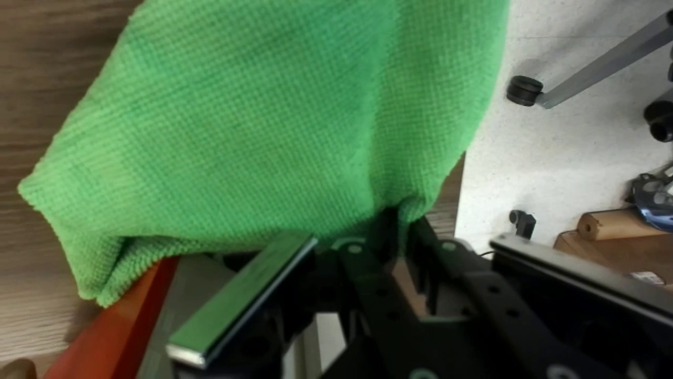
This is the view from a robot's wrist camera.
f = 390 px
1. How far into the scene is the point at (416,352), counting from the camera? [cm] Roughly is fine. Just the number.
7
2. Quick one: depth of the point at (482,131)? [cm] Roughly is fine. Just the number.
102
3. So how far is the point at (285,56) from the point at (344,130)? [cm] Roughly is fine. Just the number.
3
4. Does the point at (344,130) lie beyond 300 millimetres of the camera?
Nope.
